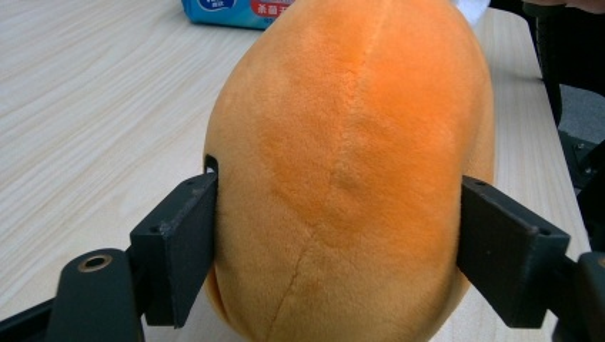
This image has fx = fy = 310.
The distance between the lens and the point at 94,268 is 5 cm.
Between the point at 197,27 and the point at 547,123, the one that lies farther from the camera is the point at 197,27.
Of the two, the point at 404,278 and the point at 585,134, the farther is the point at 585,134.
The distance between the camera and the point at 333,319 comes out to 7 cm.
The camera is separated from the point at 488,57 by 31 cm.
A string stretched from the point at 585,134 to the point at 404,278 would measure 176 cm.
